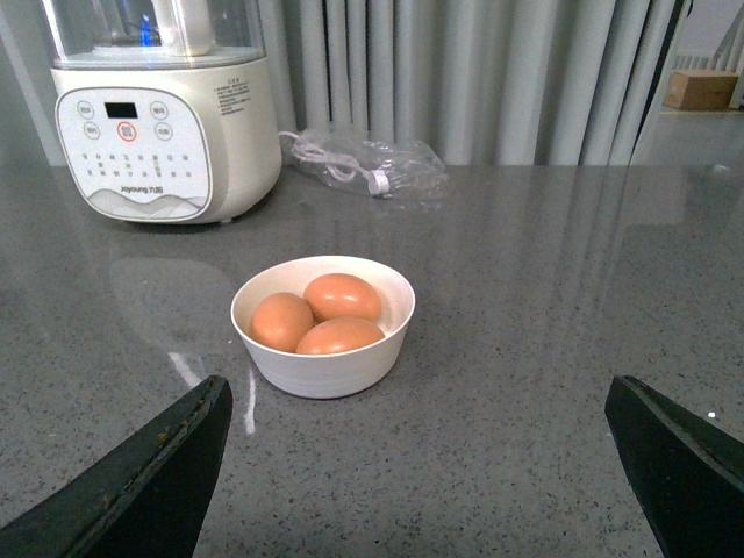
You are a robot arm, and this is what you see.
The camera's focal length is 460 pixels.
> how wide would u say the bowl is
roughly 105 millimetres
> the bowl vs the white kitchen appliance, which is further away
the white kitchen appliance
